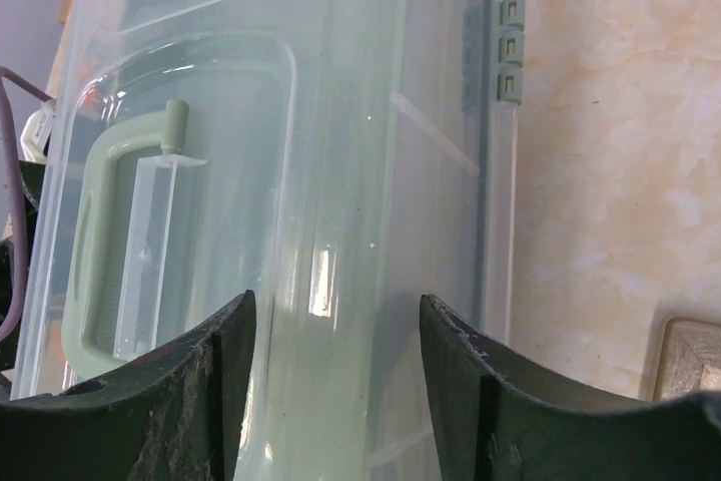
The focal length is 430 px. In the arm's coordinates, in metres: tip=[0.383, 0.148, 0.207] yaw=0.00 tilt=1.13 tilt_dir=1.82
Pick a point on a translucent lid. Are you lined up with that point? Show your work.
Translucent lid: at (270, 154)
Spot straight below the gripper: (338, 303)
Gap right in the picture ≈ -0.029 m
Gap up in the picture ≈ 0.058 m
Picture right, in the arm's axes = (cos(yaw), sin(yaw)) = (cos(0.00), sin(0.00)) = (1.000, 0.000)
Picture up, in the arm's axes = (-sin(yaw), cos(yaw)) = (0.000, 1.000)
Move = gap right · picture right + gap up · picture up = -0.029 · (1.000, 0.000) + 0.058 · (0.000, 1.000) = (-0.029, 0.058) m
Target = tip + move = (0.383, 0.148) + (-0.029, 0.058) = (0.354, 0.206) m
Length of the move = √((-0.029)² + 0.058²) = 0.065 m
Lined up (within 0.02 m)? 0.065 ≥ 0.02, so no
